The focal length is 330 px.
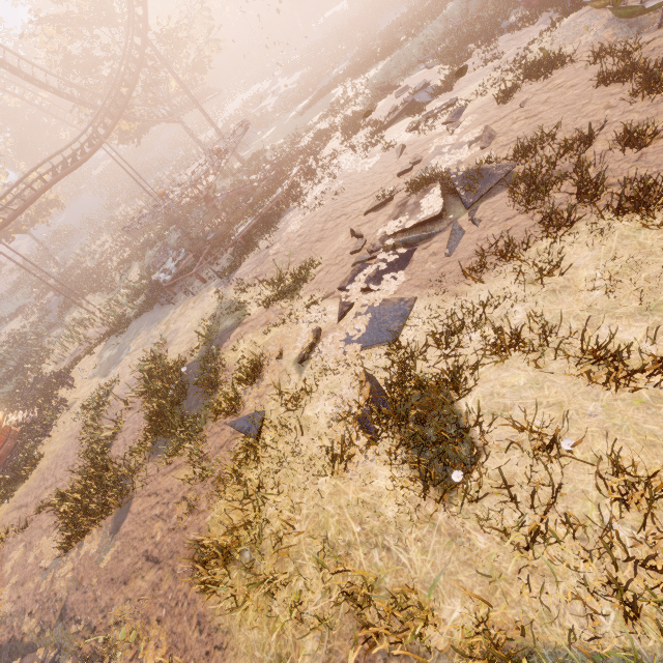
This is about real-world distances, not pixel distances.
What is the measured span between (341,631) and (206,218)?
2520cm

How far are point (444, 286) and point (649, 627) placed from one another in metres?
5.94

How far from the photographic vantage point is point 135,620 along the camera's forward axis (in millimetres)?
6598

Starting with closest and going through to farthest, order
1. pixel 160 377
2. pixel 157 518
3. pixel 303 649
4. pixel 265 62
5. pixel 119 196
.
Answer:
pixel 303 649, pixel 157 518, pixel 160 377, pixel 119 196, pixel 265 62

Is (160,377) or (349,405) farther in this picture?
(160,377)

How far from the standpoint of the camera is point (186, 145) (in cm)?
5288

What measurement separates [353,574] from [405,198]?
10.7 metres

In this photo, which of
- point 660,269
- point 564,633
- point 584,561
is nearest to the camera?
point 564,633

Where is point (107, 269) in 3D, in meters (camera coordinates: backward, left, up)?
(-36.66, 24.80, 6.82)

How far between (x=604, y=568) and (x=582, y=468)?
1.02 meters

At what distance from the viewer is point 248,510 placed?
598 cm

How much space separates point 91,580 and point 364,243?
11350 mm

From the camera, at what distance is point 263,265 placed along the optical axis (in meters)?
14.2

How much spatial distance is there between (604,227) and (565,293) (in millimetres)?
1458

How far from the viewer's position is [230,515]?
6145 mm

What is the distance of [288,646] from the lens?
175 inches

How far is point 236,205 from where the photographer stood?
17.8 m

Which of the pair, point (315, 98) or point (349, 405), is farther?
point (315, 98)

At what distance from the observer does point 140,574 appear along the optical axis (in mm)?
7004

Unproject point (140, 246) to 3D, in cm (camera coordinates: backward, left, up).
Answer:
(-3503, 2020, 903)

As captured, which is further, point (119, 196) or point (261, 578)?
point (119, 196)

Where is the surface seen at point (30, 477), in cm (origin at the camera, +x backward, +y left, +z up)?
(-1416, 1286, -622)

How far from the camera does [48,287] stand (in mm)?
41938
